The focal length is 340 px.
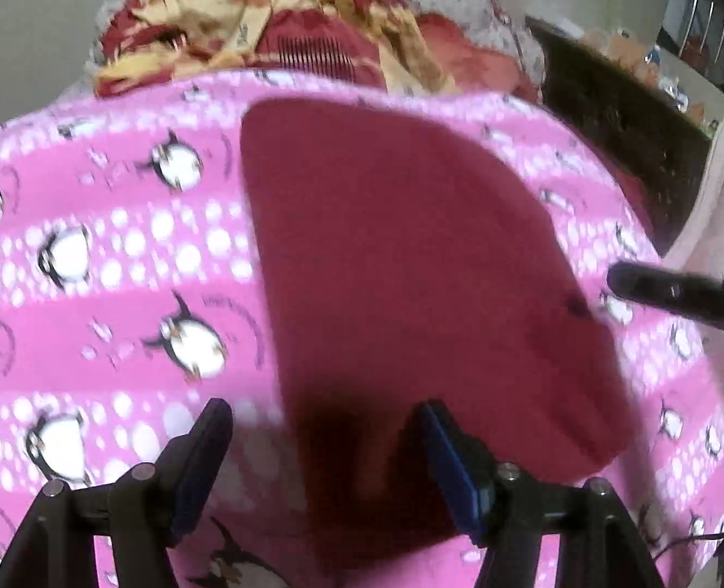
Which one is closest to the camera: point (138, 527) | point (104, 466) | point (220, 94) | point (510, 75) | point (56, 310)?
point (138, 527)

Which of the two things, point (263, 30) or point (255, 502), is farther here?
point (263, 30)

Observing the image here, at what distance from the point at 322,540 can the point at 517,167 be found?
16.10 inches

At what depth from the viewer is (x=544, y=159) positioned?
0.37 m

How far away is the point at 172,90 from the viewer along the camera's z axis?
27.8cm

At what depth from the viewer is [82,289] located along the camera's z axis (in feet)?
0.58

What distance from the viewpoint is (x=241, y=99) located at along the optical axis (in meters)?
0.29

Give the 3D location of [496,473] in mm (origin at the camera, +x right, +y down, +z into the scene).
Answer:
(37, 47, 76)

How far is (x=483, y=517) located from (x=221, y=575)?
0.13 metres

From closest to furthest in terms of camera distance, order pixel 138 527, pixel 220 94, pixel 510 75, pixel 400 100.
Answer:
pixel 138 527
pixel 220 94
pixel 400 100
pixel 510 75

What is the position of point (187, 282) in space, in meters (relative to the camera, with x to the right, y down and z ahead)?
(-0.111, -0.009, 0.194)

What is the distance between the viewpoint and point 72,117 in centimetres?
20.4

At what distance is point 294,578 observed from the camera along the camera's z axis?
11.4cm

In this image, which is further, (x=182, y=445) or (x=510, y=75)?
(x=510, y=75)

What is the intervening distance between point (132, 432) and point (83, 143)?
9.03 inches

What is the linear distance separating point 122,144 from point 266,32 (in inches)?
19.45

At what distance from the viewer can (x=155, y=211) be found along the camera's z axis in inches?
7.94

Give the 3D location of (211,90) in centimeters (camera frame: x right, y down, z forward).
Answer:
(-15.6, -22.7, 29.1)

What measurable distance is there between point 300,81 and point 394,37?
1.416 feet

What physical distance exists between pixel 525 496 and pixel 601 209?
1.320 ft

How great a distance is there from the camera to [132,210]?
0.20m

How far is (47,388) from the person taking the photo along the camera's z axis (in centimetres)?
13.5

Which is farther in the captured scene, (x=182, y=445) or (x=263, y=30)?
(x=263, y=30)
